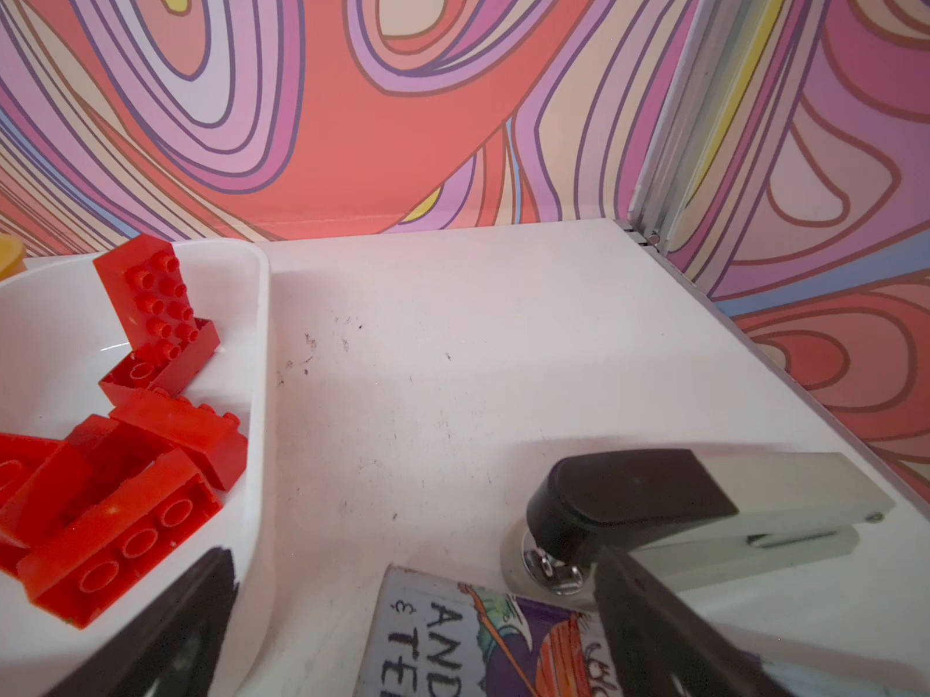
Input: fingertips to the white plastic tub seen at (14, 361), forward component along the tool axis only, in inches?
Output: 5 in
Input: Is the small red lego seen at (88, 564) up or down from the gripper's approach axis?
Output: down
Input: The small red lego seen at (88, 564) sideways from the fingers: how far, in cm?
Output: left by 12 cm
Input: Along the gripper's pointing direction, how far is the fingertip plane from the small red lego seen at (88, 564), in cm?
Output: 4 cm
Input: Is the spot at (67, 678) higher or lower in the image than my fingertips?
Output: lower
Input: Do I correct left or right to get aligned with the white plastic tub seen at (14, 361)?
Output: left
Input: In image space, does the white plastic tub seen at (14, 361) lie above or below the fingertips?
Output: above
